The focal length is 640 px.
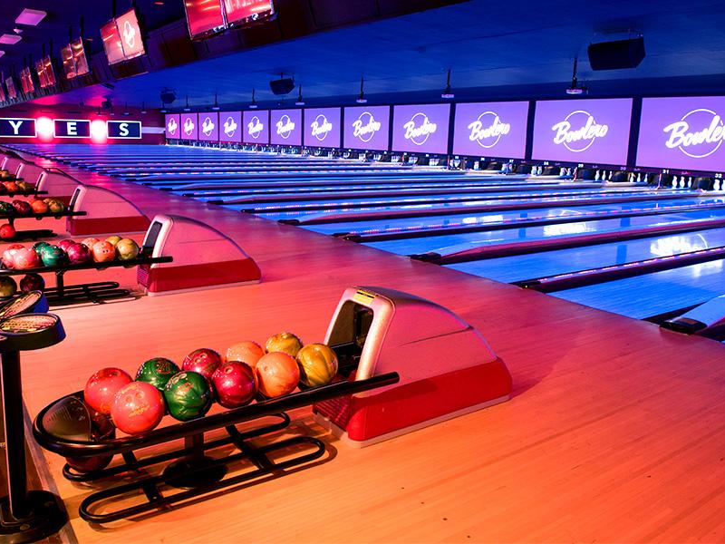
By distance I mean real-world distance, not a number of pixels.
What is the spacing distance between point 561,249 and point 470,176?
7.16 metres

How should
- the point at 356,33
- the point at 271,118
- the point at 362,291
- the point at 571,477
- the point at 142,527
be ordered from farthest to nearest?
1. the point at 271,118
2. the point at 356,33
3. the point at 362,291
4. the point at 571,477
5. the point at 142,527

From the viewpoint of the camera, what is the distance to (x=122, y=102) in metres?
21.4

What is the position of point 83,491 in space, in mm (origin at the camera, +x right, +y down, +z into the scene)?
(-653, 515, 1480)

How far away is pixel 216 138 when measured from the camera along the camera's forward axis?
22.9 m

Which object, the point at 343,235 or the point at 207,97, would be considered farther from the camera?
the point at 207,97

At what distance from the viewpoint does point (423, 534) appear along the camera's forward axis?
53.3 inches

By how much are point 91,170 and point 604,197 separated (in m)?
8.55

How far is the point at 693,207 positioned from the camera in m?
7.92

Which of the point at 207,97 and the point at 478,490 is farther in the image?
the point at 207,97

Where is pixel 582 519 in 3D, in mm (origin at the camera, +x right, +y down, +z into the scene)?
(485, 546, 1437)

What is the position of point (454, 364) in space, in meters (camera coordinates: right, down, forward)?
(0.27, 0.27, 1.92)

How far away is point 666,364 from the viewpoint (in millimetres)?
2418

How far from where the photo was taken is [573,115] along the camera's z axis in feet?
39.4

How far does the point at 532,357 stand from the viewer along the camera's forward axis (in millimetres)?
2435

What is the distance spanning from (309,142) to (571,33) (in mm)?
12930

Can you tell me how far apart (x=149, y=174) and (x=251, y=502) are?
10.6 meters

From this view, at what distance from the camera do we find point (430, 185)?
10.0m

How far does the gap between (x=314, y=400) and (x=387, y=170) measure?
11755 millimetres

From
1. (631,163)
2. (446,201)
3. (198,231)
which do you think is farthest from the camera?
(631,163)

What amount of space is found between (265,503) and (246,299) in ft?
5.55

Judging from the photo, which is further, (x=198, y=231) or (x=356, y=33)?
(x=356, y=33)

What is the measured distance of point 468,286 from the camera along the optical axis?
141 inches
